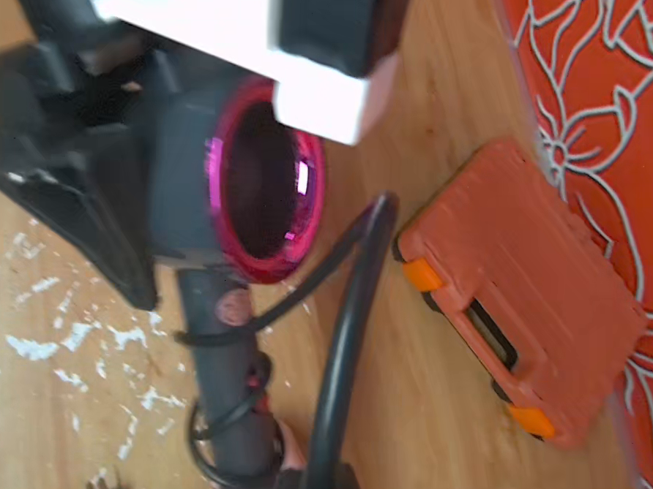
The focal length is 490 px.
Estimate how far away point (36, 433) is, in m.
0.406
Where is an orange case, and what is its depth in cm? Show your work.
Pixel: (495, 250)
Edges: (446, 185), (607, 396)
Apparent span = √((607 - 446)² + (396 - 185)²) = 265 px
Real span ≈ 26.8 cm
Depth = focal length · real span / apparent span = 490 · 26.8 / 265 = 49.6 cm
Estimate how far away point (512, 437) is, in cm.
54.5
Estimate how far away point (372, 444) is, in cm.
48.7
